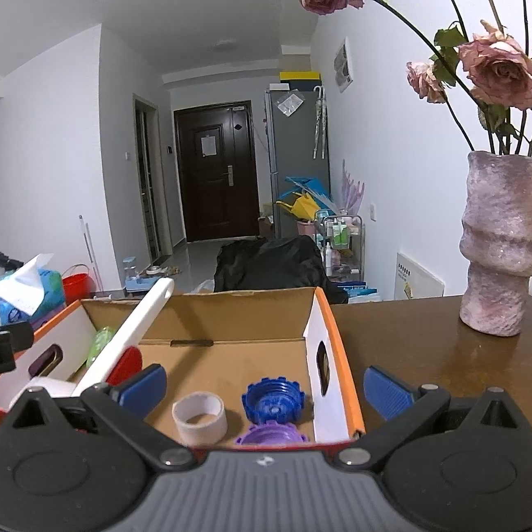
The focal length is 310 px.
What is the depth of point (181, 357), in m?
0.353
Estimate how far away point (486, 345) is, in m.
0.313
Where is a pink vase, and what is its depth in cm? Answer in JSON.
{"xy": [505, 217], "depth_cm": 26.7}
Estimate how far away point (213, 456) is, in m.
0.056
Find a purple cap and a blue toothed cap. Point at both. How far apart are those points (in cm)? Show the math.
Purple cap: at (271, 433), depth: about 21.0 cm
Blue toothed cap: at (278, 400), depth: about 24.9 cm
Difference in the image plane: about 1.4 cm
Depth difference = 24.9 - 21.0 = 3.9 cm
Total distance = sqrt(difference in the image plane^2 + depth difference^2) = sqrt(1.4^2 + 3.9^2) = 4.1 cm
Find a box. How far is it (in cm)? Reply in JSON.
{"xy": [212, 342], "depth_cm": 37.3}
